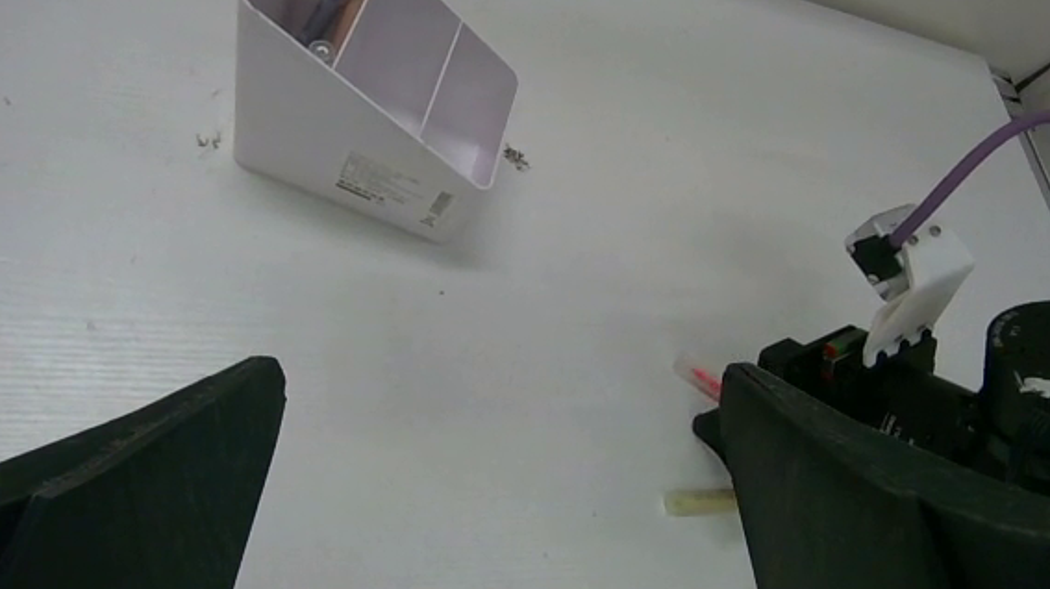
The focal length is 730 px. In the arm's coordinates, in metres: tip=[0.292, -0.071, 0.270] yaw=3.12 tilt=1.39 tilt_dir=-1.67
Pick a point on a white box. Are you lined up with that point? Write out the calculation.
White box: pixel (389, 132)
Going straight down, the gripper lands at: (313, 550)
Error right in the picture ≈ -0.002 m
Error up in the picture ≈ 0.190 m
Picture right, in the arm's axes = (cos(yaw), sin(yaw)) = (cos(3.12), sin(3.12)) = (-1.000, 0.022)
Picture up, in the arm's axes = (-sin(yaw), cos(yaw)) = (-0.022, -1.000)
Move = error right · picture right + error up · picture up = -0.002 · (-1.000, 0.022) + 0.190 · (-0.022, -1.000) = (-0.002, -0.190) m
Goal = tip + move = (0.292, -0.071) + (-0.002, -0.190) = (0.290, -0.261) m
Distance to move = √((-0.002)² + (-0.190)²) = 0.190 m
Lined up (within 0.02 m)? 0.190 ≥ 0.02, so no
